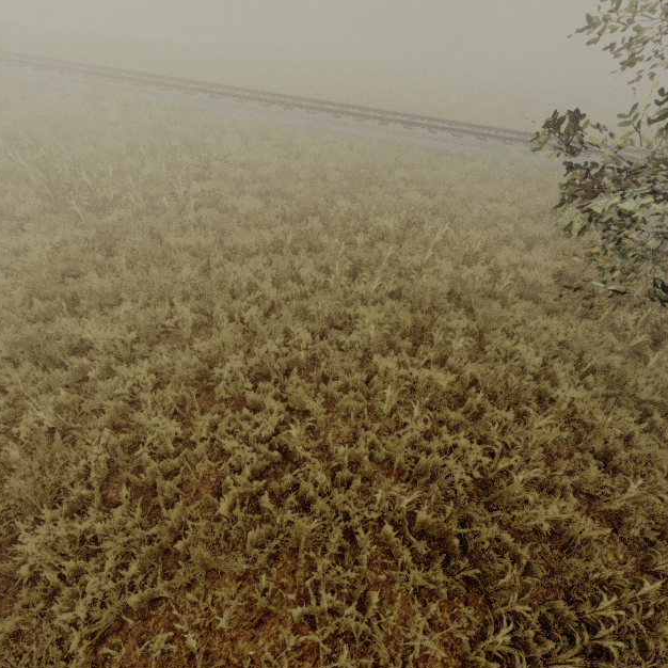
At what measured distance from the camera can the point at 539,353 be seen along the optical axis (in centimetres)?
570

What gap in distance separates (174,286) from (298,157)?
362 inches

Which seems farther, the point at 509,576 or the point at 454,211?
the point at 454,211

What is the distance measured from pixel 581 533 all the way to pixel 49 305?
27.0 ft

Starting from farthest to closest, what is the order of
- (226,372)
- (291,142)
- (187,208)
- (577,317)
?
1. (291,142)
2. (187,208)
3. (577,317)
4. (226,372)

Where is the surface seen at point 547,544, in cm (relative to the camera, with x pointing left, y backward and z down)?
(-236, -378, 233)

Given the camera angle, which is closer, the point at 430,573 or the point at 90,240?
the point at 430,573

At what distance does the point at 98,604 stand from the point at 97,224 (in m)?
6.71

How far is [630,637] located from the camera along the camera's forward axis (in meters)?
2.77

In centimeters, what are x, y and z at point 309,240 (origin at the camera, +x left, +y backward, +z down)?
(56, -787, -216)

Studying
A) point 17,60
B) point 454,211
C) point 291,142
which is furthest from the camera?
point 17,60

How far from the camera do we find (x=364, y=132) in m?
14.4

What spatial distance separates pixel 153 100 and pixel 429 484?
720 inches

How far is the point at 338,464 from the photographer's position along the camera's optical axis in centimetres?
439

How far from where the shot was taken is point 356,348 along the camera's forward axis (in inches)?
213

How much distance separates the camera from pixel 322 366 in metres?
5.16

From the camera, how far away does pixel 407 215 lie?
8.55 metres

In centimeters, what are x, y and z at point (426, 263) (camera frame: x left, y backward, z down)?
(-208, -769, -160)

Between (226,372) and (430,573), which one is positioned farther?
(226,372)

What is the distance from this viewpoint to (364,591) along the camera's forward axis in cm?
347
